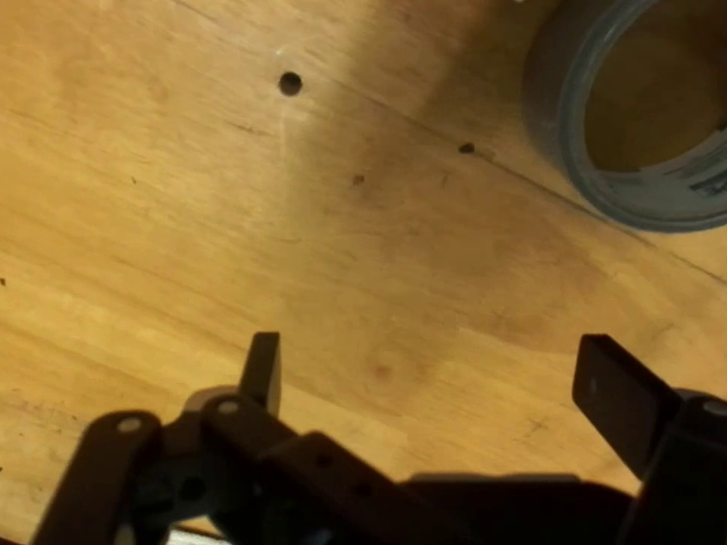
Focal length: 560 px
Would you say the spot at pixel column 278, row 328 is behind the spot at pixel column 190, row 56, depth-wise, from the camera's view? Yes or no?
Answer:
Yes
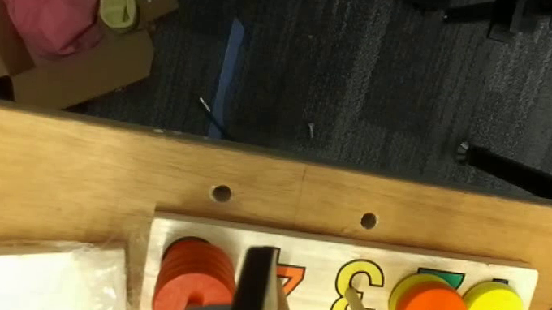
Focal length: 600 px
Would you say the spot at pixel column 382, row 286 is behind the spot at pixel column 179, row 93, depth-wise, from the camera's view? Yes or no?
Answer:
No
